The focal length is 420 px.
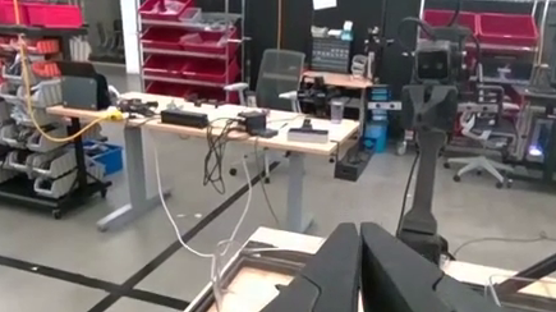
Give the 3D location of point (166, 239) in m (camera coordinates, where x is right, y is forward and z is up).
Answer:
(-0.698, 2.705, -0.536)

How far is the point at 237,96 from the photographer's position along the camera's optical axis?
4031 mm

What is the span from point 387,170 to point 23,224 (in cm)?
299.5

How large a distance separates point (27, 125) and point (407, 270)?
3164mm

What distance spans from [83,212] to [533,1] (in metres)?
4.519

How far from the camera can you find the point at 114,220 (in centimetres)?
283.9

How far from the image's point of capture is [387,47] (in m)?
4.492

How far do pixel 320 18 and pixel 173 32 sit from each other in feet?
5.871

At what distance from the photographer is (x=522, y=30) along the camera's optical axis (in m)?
3.898

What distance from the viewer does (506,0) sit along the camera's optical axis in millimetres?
4086

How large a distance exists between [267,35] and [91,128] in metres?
2.618

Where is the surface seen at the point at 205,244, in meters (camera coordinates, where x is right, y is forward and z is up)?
(-0.451, 2.659, -0.563)

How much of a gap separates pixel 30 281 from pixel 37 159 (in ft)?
2.955

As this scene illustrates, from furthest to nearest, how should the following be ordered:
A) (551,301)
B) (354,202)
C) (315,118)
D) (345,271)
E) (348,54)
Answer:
(348,54) > (354,202) > (315,118) > (551,301) > (345,271)

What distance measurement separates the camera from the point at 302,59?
371.1 centimetres

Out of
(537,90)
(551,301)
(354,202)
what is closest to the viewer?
(551,301)

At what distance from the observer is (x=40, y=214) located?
117.53 inches

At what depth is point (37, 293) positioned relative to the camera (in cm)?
217.3

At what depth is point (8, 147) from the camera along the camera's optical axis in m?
2.985

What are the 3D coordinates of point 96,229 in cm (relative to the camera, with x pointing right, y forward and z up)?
(-117.1, 281.2, -48.2)

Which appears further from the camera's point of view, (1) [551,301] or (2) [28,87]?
(2) [28,87]

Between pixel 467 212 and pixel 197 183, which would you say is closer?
pixel 467 212

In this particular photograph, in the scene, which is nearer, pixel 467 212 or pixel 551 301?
pixel 551 301
